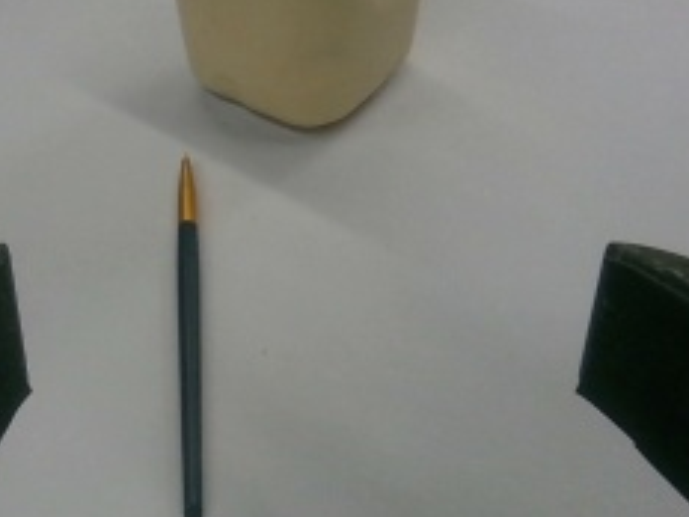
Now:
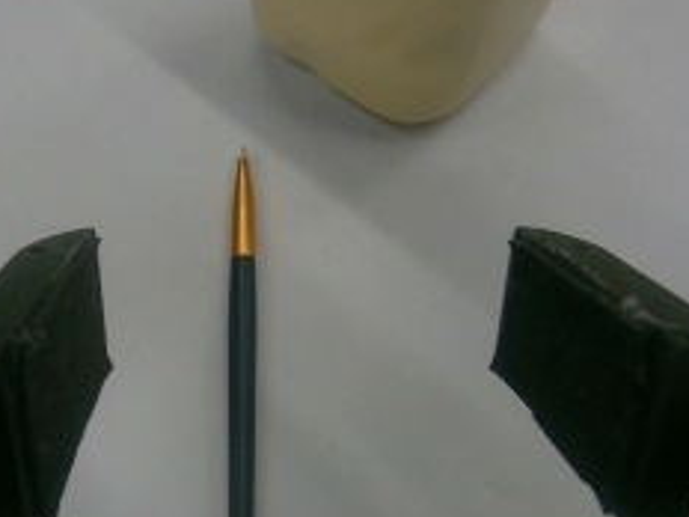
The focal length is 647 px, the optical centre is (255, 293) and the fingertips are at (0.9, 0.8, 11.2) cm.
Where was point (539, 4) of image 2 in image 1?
[401, 35]
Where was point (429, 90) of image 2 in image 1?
[322, 92]
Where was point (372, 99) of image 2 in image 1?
[282, 109]
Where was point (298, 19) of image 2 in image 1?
[219, 56]
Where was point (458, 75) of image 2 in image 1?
[344, 80]
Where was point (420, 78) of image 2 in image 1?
[315, 85]
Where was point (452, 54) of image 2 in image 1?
[334, 63]
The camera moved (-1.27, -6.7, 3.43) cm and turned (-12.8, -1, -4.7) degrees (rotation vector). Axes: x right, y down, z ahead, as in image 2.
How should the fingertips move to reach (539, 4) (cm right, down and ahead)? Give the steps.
In image 1: (401, 35)
Lens distortion: small
With the camera's turn undone = (401, 35) rotated by (12.8, 1, 4.7) degrees = (462, -138)
Shift in y = -138 − 4 = -142 px
Pixels from centre = -138 − 293 = -431 px
Depth = (focal length × move down − pixels from centre × move ahead) / shift = (647 × (-6.7) − (-431) × 3.43) / (-142) = (-4334.9 − (-1478.33)) / (-142) = -2856.57 / (-142) = 20.1 cm
Right of the camera = (x − centre x) × depth / focal length = (539 − 255) × 20.1 / 647 = 8.8 cm
Down from the camera = (y − centre y) × depth / focal length = (4 − 293) × 20.1 / 647 = -9.0 cm
Offset = (right, down, depth) − fingertips = (8.8, -9.0, 20.1) − (0.9, 0.8, 11.2) = (7.9, -9.8, 8.9) cm
Is that point where the fingertips would close? no
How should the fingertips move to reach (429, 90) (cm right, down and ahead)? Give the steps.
In image 1: (322, 92)
Lens distortion: small
With the camera's turn undone = (322, 92) rotated by (12.8, 1, 4.7) degrees = (365, -74)
Shift in y = -74 − 90 = -164 px
Pixels from centre = -74 − 293 = -367 px
Depth = (focal length × move down − pixels from centre × move ahead) / shift = (647 × (-6.7) − (-367) × 3.43) / (-164) = (-4334.9 − (-1258.81)) / (-164) = -3076.09 / (-164) = 18.8 cm
Right of the camera = (x − centre x) × depth / focal length = (429 − 255) × 18.8 / 647 = 5.1 cm
Down from the camera = (y − centre y) × depth / focal length = (90 − 293) × 18.8 / 647 = -5.9 cm
Offset = (right, down, depth) − fingertips = (5.1, -5.9, 18.8) − (0.9, 0.8, 11.2) = (4.2, -6.7, 7.6) cm
Is that point where the fingertips would close? no
